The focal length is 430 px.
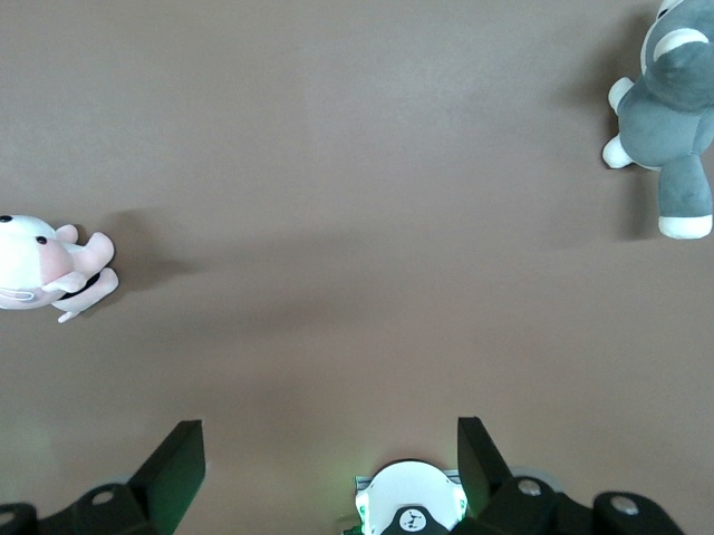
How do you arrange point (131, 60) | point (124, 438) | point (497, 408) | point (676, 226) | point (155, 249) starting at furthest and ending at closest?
point (124, 438) → point (497, 408) → point (155, 249) → point (131, 60) → point (676, 226)

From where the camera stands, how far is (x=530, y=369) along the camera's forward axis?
2.177 feet

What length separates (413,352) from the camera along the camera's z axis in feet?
2.182

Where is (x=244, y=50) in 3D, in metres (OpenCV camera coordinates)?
(-0.151, -0.287, 0.563)

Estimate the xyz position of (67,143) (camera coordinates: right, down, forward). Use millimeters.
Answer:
(-413, -178, 604)

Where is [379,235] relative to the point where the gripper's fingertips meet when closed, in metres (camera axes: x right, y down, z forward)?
(0.040, -0.108, 0.456)

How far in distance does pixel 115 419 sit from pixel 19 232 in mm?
373

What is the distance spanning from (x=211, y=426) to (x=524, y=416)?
513mm

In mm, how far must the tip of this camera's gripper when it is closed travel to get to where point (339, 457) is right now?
614

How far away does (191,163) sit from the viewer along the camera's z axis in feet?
1.983

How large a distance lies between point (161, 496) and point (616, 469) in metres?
0.802

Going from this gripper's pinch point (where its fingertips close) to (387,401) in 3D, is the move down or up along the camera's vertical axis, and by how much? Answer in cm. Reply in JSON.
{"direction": "down", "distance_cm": 15.2}

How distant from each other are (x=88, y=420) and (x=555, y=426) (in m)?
0.774

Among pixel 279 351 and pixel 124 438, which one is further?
pixel 124 438

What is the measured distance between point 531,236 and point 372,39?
1.125 ft

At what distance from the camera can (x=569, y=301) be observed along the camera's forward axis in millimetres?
633

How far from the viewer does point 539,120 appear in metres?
0.569

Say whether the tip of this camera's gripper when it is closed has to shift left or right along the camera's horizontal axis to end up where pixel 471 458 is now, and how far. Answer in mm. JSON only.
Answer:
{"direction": "right", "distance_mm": 45}

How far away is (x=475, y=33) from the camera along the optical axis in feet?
1.790

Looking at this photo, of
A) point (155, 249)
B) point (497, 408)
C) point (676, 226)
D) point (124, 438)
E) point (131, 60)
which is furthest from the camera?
point (124, 438)

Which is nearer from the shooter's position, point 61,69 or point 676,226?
point 676,226

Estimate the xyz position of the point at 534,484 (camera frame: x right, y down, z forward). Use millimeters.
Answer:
(43, 52, 104)

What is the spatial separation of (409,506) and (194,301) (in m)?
0.448

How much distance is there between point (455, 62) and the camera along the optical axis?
55.5cm

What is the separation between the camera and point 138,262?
646mm

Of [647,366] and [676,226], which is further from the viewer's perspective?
[647,366]

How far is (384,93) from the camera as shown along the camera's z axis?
56.9 centimetres
